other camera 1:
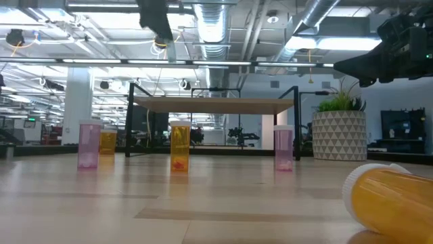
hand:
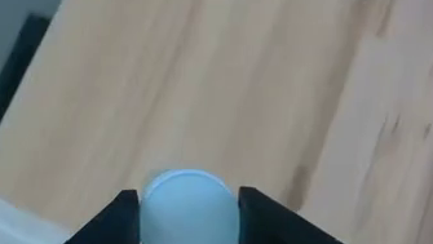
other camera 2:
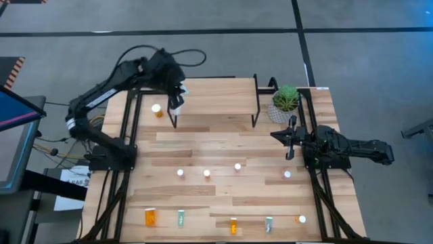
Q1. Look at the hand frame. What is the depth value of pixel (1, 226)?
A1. 0.250m

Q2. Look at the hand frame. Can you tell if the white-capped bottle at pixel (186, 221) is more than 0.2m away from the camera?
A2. No

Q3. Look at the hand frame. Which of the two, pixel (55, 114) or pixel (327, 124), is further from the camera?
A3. Pixel (327, 124)

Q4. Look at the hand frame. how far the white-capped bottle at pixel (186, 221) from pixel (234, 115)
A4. 0.170m

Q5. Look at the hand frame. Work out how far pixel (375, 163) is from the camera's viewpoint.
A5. 0.410m

